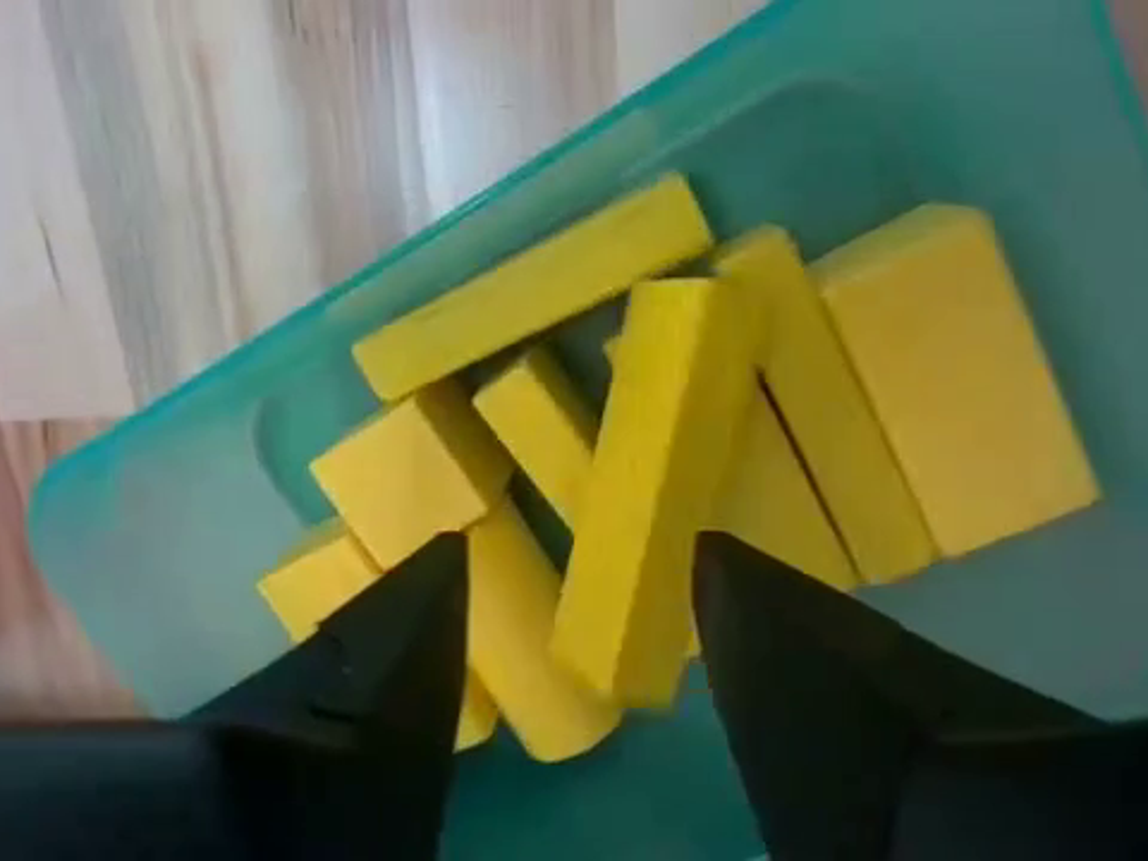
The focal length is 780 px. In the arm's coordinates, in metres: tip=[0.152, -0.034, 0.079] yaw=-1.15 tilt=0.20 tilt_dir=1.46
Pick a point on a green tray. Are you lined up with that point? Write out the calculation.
Green tray: pixel (163, 517)
Going straight down, the gripper lands at: (597, 477)
Error right in the picture: about -0.125 m
Error up in the picture: about -0.030 m
Picture right, in the arm's axes = (cos(yaw), sin(yaw)) = (cos(-1.15), sin(-1.15)) = (0.408, -0.913)
Picture up, in the arm's axes = (-sin(yaw), cos(yaw)) = (0.913, 0.408)
Move = error right * picture right + error up * picture up = -0.125 * (0.408, -0.913) + (-0.030) * (0.913, 0.408) = (-0.078, 0.102) m
Target = tip + move = (0.152, -0.034) + (-0.078, 0.102) = (0.074, 0.068) m
Length of the move = sqrt((-0.078)^2 + 0.102^2) = 0.128 m
Lined up (within 0.02 m)? 0.128 >= 0.02, so no
